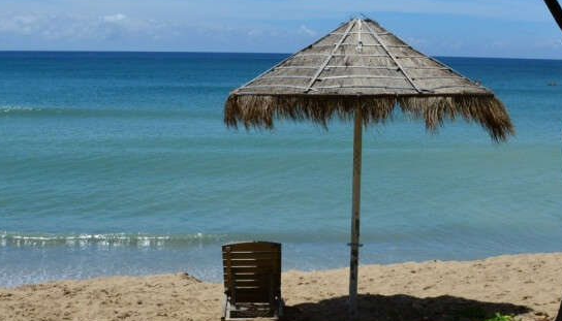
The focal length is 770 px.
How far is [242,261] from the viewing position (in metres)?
6.37

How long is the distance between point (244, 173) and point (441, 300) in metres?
9.13

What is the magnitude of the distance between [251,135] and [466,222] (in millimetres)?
10584

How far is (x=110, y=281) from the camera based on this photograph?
305 inches

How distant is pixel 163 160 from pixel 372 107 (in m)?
12.3

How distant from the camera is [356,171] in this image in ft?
19.8

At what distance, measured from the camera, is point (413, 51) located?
608cm

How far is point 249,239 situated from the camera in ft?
33.8

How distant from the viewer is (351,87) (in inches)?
217

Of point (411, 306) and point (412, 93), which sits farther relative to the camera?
point (411, 306)

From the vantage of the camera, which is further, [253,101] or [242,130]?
[242,130]

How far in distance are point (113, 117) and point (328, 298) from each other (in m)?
22.7

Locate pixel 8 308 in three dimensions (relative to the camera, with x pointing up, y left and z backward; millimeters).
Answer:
(-1200, 2210, -6235)

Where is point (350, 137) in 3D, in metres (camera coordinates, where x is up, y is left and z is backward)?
(0.63, -1.92, -21.41)

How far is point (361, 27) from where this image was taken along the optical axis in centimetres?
624

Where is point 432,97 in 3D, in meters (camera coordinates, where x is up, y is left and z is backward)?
(0.45, -1.08, -5.55)

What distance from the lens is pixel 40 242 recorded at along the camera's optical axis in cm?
994

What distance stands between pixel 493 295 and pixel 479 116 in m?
1.89

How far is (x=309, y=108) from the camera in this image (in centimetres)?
577

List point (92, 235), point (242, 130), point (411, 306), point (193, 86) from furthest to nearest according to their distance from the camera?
1. point (193, 86)
2. point (242, 130)
3. point (92, 235)
4. point (411, 306)

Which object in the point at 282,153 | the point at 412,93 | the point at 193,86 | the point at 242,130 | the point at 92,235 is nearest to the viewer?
the point at 412,93

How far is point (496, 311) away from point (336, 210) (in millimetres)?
5998
